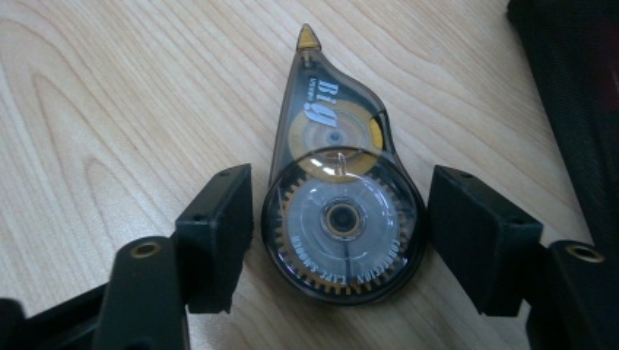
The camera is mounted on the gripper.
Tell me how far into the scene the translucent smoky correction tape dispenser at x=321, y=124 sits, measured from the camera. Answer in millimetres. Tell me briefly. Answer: About 93 mm from the camera.
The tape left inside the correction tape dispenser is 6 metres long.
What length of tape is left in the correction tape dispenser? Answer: 6 metres
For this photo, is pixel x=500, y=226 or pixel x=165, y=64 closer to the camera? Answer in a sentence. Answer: Pixel x=500, y=226 is in front.
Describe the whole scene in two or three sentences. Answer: A smoky, see-through correction tape dispenser with visible gears lies on a pale wood-grain surface. Black gripper fingers come in from the left and right sides of it. Part of a dark object shows along the right edge.
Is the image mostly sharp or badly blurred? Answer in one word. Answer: Sharp
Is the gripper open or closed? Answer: Open, fingers apart
